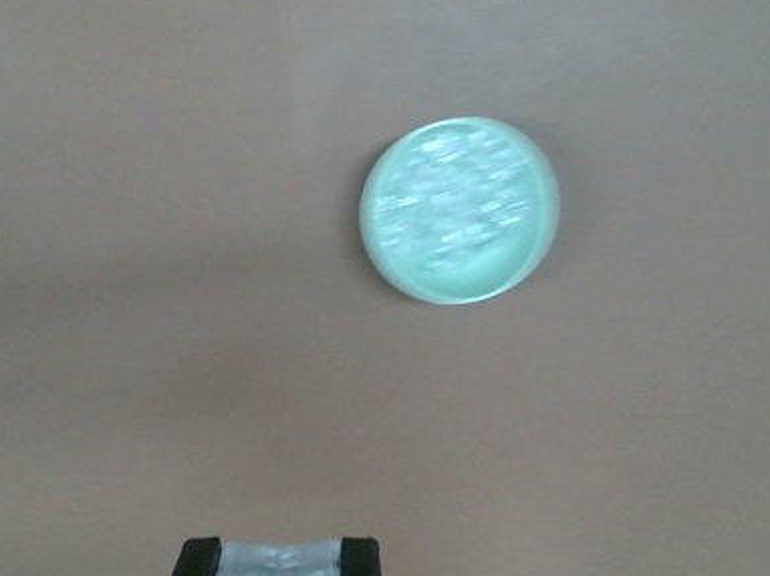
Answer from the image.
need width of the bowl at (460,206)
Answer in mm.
145 mm
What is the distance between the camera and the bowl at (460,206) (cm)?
58.9 cm
